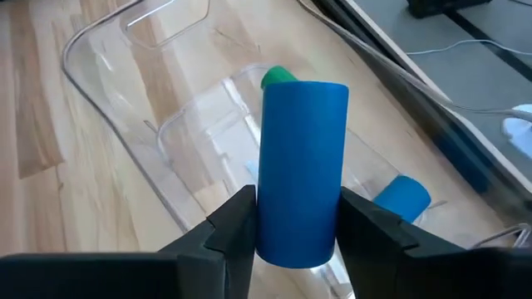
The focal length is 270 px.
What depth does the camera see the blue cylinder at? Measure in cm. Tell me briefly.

The camera is 8.7 cm from the blue cylinder.

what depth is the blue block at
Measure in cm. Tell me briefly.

Close to 19.4 cm.

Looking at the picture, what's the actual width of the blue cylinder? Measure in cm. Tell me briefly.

Close to 2.9 cm.

